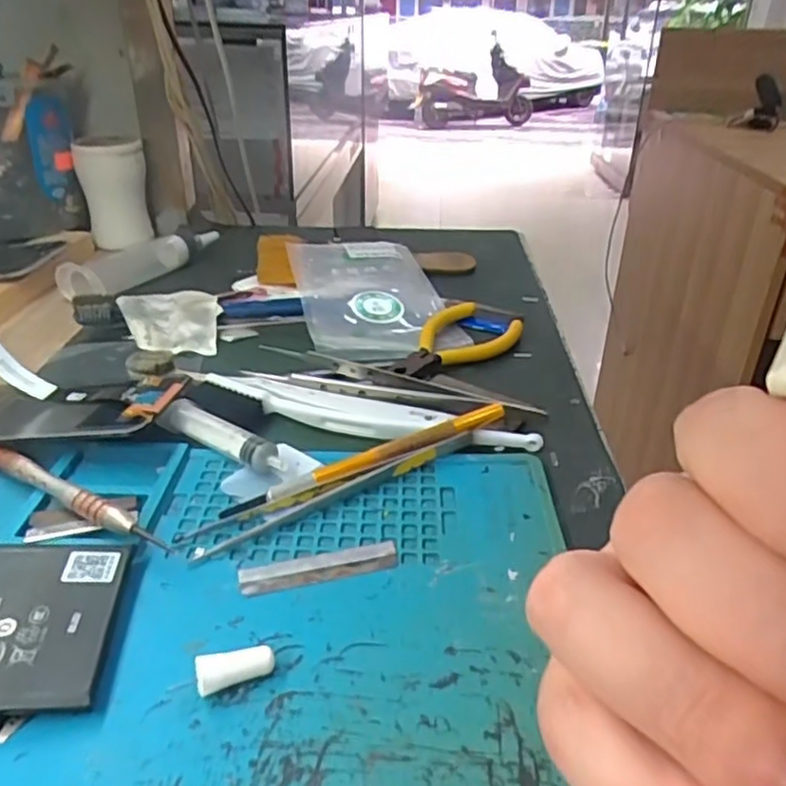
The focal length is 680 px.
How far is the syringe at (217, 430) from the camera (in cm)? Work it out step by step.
Opposite edges: (165, 408), (279, 464)
True size across the line of sight: about 5.7 cm
Size in pixels = sqrt((279 - 165)^2 + (464 - 408)^2) = 127 px
Depth = focal length * true size / size in pixels = 680 * 5.7 / 127 = 30.5 cm
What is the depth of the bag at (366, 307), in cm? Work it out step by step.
Opposite edges: (300, 302), (444, 303)
True size across the line of sight: about 9.7 cm
Size in pixels = sqrt((444 - 300)^2 + (303 - 302)^2) = 144 px
Depth = focal length * true size / size in pixels = 680 * 9.7 / 144 = 45.8 cm
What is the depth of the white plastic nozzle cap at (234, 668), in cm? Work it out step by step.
Opposite edges: (195, 676), (275, 663)
True size across the line of sight: about 2.4 cm
Size in pixels = sqrt((275 - 195)^2 + (676 - 663)^2) = 81 px
Depth = focal length * true size / size in pixels = 680 * 2.4 / 81 = 20.1 cm
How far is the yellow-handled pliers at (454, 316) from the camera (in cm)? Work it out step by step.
Opposite edges: (394, 364), (524, 329)
True size across the line of sight: about 7.9 cm
Size in pixels = sqrt((524 - 394)^2 + (364 - 329)^2) = 135 px
Depth = focal length * true size / size in pixels = 680 * 7.9 / 135 = 39.8 cm
